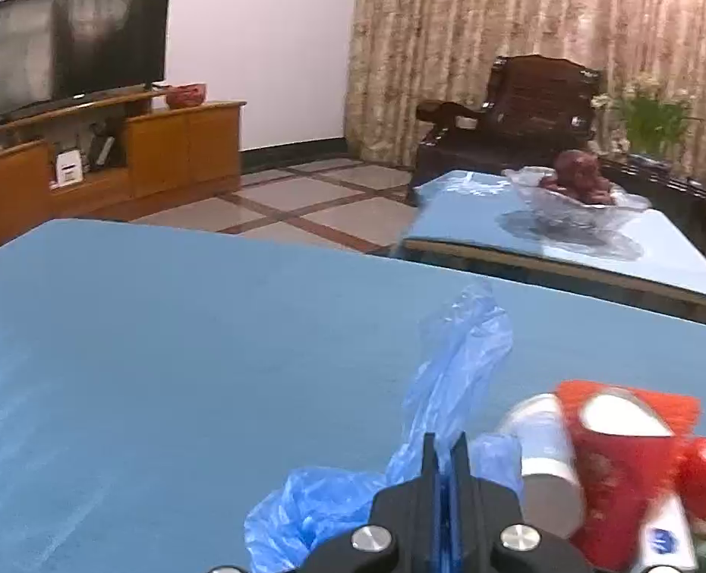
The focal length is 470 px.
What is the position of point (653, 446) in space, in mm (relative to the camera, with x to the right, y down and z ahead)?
(140, 74, 177)

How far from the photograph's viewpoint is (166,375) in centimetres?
39.0

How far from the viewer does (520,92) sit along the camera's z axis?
2567mm

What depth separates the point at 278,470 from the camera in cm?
29.7

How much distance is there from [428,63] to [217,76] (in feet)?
5.032

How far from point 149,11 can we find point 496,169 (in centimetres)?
223.0

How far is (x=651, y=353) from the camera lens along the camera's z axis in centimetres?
42.0

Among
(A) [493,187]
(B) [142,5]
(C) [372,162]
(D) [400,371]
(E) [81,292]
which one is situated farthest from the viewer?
(C) [372,162]

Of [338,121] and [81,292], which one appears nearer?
[81,292]

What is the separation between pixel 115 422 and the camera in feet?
1.086

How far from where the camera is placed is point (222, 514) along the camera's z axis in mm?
261

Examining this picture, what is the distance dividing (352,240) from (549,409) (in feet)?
6.401

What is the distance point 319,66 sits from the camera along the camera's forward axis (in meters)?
3.575

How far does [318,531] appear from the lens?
12.0cm

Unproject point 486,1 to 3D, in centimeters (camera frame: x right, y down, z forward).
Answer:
(81.8, -201.8, 273.4)

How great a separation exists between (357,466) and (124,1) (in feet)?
9.476

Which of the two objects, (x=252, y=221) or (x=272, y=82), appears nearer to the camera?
(x=252, y=221)

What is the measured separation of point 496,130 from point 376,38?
1596 millimetres

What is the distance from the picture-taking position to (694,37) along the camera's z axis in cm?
183.4

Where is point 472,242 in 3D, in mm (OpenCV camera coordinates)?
(179, -68, 690)

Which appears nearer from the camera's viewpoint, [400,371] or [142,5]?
[400,371]

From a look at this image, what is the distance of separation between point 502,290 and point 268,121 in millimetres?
3257

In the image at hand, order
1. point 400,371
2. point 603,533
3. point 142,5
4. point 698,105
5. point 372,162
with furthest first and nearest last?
point 372,162
point 142,5
point 698,105
point 400,371
point 603,533
